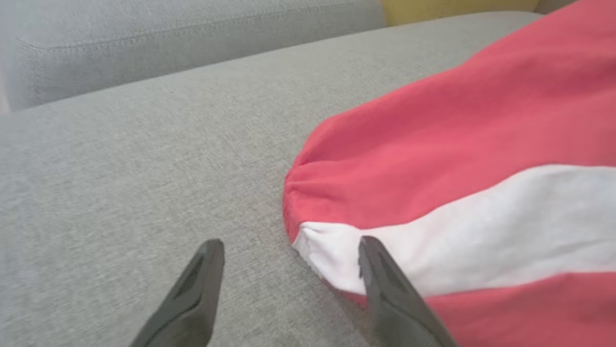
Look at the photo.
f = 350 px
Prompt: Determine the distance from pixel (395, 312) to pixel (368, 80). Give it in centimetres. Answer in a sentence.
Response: Pixel (368, 80) lies at a distance from pixel (395, 312) of about 22.1 centimeters.

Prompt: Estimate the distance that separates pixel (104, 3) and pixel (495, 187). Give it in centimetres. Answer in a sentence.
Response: In the real scene, pixel (104, 3) and pixel (495, 187) are separated by 47.3 centimeters, point to point.

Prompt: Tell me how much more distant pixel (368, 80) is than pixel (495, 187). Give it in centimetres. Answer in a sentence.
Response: In this image, pixel (368, 80) is behind pixel (495, 187) by roughly 15.5 centimeters.

